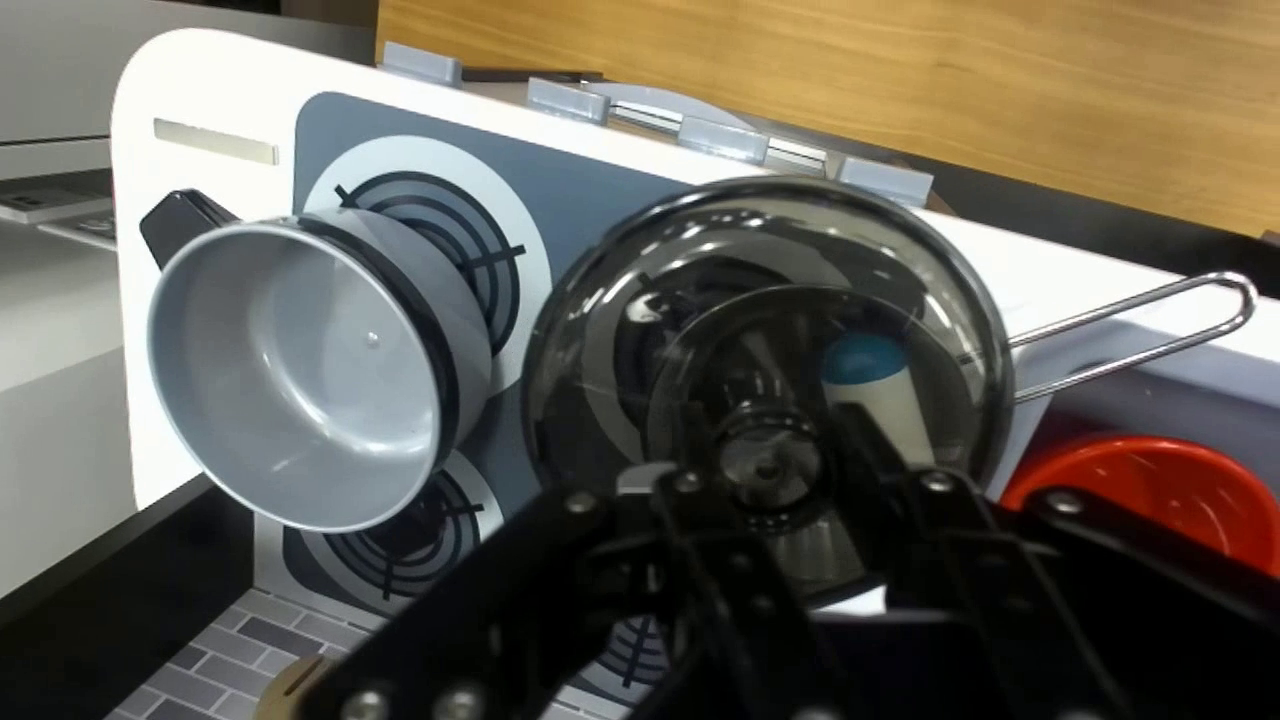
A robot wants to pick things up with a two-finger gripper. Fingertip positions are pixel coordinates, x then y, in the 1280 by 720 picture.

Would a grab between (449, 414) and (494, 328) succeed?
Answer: No

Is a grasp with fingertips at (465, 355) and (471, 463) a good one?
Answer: No

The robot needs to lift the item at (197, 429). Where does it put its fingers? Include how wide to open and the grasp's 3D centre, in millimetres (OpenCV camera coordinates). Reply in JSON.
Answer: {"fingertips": [[413, 401], [525, 421]], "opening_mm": 49, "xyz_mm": [-69, 19, 295]}

